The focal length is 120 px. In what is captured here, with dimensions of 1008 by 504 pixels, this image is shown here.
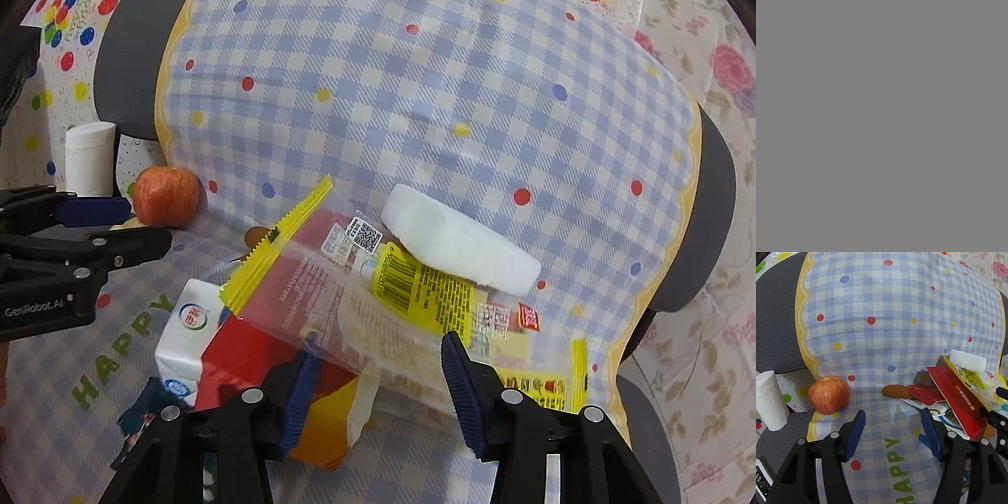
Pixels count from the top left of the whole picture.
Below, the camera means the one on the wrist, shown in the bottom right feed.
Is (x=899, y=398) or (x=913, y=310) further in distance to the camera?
(x=899, y=398)

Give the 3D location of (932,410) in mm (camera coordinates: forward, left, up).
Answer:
(156, -72, -47)

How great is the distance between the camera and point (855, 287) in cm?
14.6

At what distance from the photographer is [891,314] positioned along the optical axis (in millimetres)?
174

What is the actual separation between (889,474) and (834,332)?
0.739ft

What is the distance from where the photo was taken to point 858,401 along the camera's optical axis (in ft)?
0.82

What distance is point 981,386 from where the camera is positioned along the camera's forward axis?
6.84 inches

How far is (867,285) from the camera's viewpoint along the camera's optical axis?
0.15 metres

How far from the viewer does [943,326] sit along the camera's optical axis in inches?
8.23

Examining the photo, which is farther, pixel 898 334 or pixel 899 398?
pixel 899 398

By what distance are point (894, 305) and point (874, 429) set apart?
0.21 m

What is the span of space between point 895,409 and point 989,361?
35.9 centimetres

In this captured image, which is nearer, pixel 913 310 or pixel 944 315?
pixel 913 310

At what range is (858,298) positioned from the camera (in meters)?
0.15

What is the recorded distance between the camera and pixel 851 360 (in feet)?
0.70

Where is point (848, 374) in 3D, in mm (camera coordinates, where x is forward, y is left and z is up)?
(238, 68, 7)

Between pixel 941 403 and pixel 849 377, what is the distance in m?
0.18
